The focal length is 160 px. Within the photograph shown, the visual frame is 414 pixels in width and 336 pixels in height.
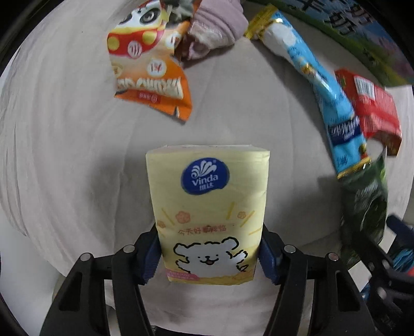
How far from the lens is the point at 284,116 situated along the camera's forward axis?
11.5cm

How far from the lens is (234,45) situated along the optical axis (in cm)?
11.0

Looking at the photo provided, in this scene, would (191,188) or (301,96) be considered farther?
(301,96)

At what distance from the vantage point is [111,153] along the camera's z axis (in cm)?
12.0

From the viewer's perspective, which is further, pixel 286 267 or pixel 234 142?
pixel 234 142

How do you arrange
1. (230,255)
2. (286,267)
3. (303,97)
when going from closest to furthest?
1. (286,267)
2. (230,255)
3. (303,97)

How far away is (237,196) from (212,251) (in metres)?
0.038

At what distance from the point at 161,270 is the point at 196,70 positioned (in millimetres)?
181

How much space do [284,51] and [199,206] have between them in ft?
0.455

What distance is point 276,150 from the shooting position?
0.386ft

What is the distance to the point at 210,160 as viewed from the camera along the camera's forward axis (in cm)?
7.5

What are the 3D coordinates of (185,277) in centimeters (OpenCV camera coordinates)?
(-1.6, 7.0, 9.2)

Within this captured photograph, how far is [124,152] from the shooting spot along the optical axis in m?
0.119

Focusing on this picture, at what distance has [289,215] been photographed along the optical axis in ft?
0.397

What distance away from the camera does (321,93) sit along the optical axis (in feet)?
0.319

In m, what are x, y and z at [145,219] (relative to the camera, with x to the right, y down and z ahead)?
(-0.054, 0.037, 0.125)
